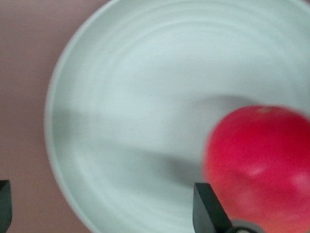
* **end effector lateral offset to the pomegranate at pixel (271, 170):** Right: 0.09m.
